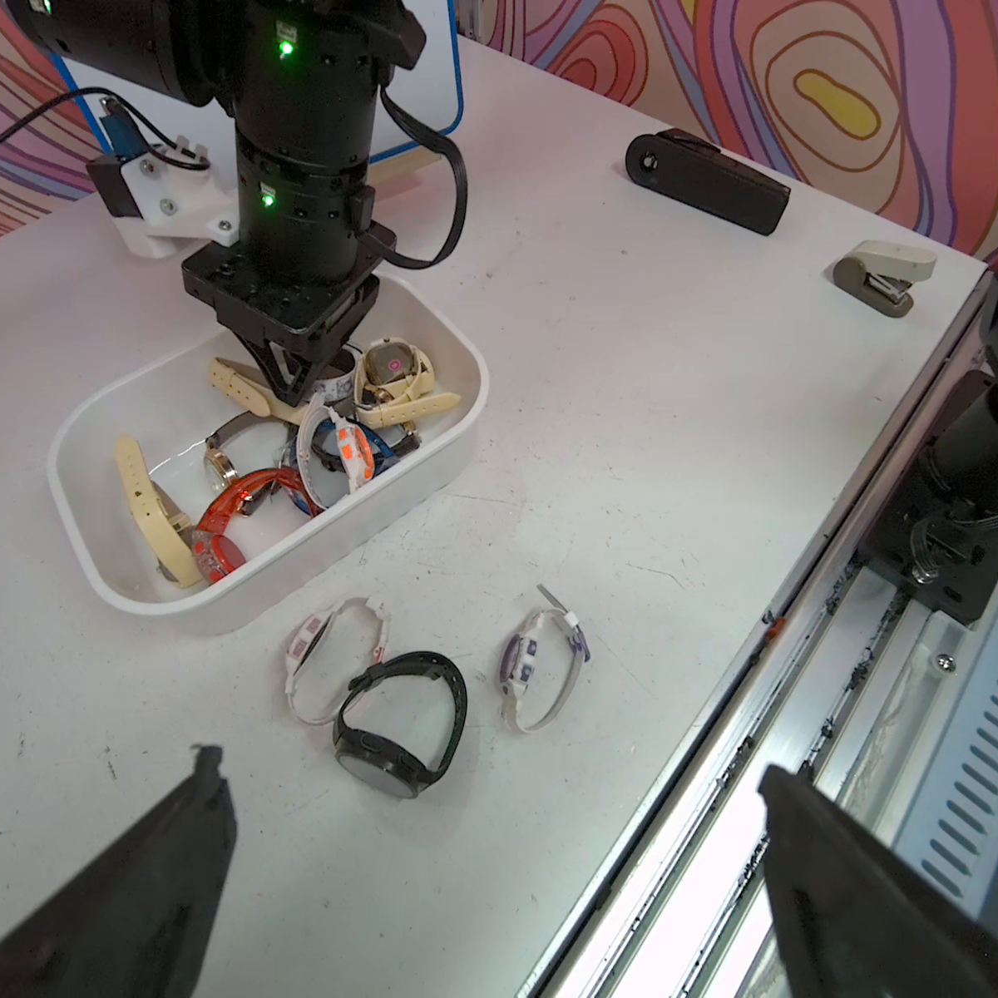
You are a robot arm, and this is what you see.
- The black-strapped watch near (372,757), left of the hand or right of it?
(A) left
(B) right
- A
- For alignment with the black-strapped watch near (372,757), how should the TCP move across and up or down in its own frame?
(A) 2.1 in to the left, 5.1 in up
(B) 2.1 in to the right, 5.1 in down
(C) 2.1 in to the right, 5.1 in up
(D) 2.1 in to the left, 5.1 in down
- D
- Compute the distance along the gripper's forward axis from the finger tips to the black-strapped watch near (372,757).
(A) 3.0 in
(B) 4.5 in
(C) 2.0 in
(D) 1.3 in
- B
